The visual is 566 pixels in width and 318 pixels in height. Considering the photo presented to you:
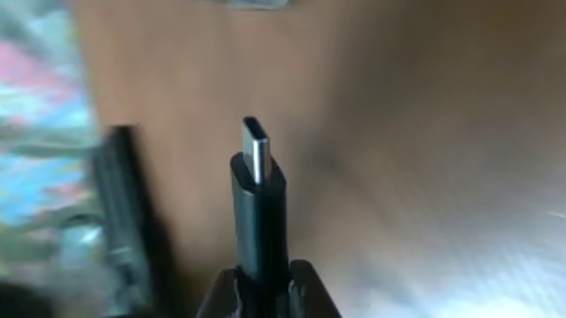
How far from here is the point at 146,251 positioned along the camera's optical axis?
487 mm

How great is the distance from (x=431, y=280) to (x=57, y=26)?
751 mm

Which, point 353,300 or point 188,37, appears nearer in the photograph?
point 353,300

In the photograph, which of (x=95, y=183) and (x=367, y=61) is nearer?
(x=367, y=61)

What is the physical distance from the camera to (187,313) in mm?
477

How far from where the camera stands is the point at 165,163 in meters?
0.52

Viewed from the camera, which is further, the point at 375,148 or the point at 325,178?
the point at 325,178

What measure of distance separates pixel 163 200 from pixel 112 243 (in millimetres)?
58

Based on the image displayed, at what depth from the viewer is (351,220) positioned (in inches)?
14.55

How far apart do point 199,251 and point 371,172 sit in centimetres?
17.5

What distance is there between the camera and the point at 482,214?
12.21 inches

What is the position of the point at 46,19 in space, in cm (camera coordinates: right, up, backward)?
(-36.0, 21.2, -86.3)

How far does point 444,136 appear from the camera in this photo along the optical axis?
32.8 centimetres

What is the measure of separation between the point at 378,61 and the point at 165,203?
0.788ft

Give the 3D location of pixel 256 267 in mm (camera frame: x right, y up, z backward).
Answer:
(-4, -16, -92)

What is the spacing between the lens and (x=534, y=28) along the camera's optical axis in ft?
0.97

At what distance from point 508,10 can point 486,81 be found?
0.04m

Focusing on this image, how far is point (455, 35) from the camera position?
0.33m

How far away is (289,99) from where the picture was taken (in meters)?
0.41

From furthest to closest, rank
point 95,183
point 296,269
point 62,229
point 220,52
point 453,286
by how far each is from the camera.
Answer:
point 62,229
point 95,183
point 220,52
point 453,286
point 296,269

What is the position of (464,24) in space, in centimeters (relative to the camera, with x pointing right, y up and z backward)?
(9.8, 7.3, -32.3)

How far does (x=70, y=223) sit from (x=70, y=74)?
54.4 cm

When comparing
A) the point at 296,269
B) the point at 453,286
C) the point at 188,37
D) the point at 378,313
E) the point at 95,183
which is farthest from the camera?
the point at 95,183
